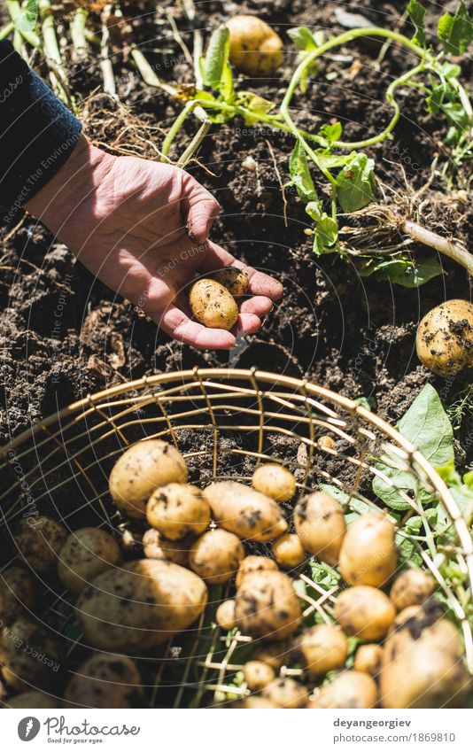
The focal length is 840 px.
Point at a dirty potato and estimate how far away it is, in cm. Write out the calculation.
Location: (144, 474)
Opposite edges: (115, 503), (174, 446)
Apparent size = √((174 − 115)² + (503 − 446)²) = 82 px
Physical size ≈ 6.1 cm
Distance = focal length × physical size ÷ apparent size = 840 × 6.1 ÷ 82 = 62.5 cm
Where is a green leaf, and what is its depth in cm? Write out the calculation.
Location: (426, 441)
Opposite edges: (393, 508), (439, 398)
Apparent size = √((439 − 393)² + (508 − 398)²) = 119 px
Physical size ≈ 10.0 cm
Distance = focal length × physical size ÷ apparent size = 840 × 10.0 ÷ 119 = 70.6 cm
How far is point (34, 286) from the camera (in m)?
0.80
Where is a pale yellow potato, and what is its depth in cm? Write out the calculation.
Location: (140, 605)
Opposite edges: (80, 622), (205, 586)
Apparent size = √((205 − 80)² + (622 − 586)²) = 130 px
Physical size ≈ 8.9 cm
Distance = focal length × physical size ÷ apparent size = 840 × 8.9 ÷ 130 = 57.5 cm
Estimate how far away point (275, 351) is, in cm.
80.0
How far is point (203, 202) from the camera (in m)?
0.75
